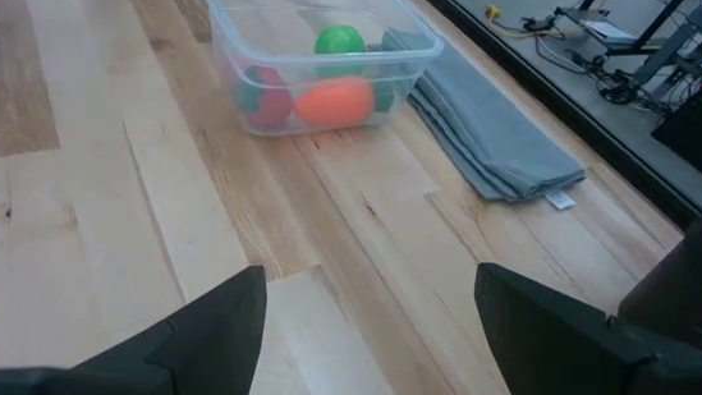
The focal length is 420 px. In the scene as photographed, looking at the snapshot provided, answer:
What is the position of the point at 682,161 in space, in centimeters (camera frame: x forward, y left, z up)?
(256.3, -197.8, 21.2)

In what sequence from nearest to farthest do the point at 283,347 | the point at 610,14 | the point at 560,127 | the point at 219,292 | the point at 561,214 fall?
the point at 219,292
the point at 283,347
the point at 561,214
the point at 560,127
the point at 610,14

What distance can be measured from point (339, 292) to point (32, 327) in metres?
0.17

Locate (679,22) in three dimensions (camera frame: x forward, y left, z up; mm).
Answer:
(3222, -2441, 1301)

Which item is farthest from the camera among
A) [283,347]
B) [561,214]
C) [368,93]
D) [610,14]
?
[610,14]

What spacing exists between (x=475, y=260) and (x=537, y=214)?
96 millimetres

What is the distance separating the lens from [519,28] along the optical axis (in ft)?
11.16

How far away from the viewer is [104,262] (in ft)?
0.77

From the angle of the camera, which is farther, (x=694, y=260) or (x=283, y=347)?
(x=694, y=260)

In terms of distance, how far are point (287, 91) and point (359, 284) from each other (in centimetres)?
14.6

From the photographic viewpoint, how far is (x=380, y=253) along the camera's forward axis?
295mm

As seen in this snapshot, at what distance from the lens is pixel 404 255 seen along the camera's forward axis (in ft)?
0.99

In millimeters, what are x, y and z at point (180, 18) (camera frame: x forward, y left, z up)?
(417, 172, 181)

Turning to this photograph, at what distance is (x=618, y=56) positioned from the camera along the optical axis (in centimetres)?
348.2

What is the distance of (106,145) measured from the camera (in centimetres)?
28.9

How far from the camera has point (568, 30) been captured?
362.7 cm

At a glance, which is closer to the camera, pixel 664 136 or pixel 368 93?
pixel 368 93

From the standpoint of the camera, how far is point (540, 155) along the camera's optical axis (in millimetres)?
405

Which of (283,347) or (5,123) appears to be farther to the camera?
(5,123)

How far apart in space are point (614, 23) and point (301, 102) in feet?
14.25

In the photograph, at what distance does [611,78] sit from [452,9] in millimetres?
3270

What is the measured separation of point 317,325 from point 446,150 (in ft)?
0.72

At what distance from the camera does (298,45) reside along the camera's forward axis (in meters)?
0.44
